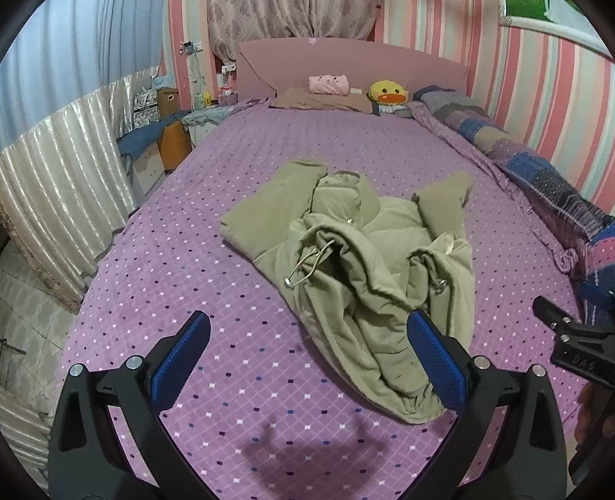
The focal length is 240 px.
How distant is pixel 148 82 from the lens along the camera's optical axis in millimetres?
1444

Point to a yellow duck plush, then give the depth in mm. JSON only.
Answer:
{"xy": [386, 93], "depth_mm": 1451}

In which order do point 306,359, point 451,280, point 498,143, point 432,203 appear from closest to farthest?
1. point 451,280
2. point 306,359
3. point 432,203
4. point 498,143

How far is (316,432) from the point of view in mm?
279

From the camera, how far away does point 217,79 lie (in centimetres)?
164.0

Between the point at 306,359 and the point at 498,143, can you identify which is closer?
the point at 306,359

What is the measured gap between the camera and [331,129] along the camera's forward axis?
1.12 meters

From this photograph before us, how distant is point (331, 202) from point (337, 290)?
1.139 feet

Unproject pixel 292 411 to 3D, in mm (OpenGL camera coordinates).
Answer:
(-22, -246, -305)

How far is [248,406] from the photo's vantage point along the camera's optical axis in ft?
1.01

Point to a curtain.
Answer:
(54, 184)

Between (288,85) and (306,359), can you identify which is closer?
(306,359)

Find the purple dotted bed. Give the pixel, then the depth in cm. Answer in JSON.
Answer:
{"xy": [191, 270], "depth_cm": 48.8}

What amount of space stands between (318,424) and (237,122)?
1429 millimetres

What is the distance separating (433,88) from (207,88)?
6.445 ft

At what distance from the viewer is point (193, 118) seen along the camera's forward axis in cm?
161.5

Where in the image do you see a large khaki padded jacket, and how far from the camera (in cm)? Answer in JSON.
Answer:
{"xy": [365, 262], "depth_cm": 25.2}

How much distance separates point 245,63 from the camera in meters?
1.48

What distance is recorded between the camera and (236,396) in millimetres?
317

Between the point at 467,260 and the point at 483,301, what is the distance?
0.20 m

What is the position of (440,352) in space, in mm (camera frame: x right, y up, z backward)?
(53, -41, -79)

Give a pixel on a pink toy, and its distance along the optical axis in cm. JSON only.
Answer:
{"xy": [328, 84], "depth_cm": 146.5}
